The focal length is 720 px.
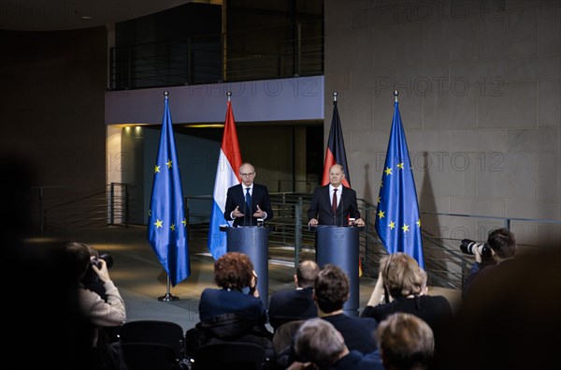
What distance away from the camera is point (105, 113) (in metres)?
15.5

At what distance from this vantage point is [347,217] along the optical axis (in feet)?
23.6

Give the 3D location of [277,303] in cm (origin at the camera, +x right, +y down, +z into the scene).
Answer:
(-2, 69, 427)

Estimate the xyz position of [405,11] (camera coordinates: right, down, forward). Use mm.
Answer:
(1668, -2311, 9672)

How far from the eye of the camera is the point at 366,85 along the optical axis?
10148 millimetres

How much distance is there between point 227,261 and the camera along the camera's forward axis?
4.25 m

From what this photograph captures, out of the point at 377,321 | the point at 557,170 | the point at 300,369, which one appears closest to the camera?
the point at 300,369

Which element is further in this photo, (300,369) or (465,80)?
(465,80)

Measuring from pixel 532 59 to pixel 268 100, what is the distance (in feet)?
14.8

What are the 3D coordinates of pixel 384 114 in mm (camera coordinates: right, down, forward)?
(1431, -963, 9938)

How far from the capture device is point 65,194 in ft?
49.8

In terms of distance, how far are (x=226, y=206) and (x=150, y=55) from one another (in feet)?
29.6

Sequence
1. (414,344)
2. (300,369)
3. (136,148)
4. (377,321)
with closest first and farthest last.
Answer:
1. (414,344)
2. (300,369)
3. (377,321)
4. (136,148)

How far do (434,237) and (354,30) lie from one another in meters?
3.17

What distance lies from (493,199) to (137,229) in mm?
8824

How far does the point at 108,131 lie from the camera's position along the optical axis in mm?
15688

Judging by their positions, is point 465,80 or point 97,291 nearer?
point 97,291

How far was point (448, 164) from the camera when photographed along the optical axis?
30.3 ft

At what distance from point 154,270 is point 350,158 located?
3.22 meters

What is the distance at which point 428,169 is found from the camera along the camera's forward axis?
9.43m

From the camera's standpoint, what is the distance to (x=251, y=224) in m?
7.19

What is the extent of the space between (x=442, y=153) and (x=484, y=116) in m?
0.73

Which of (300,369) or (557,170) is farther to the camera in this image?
(557,170)
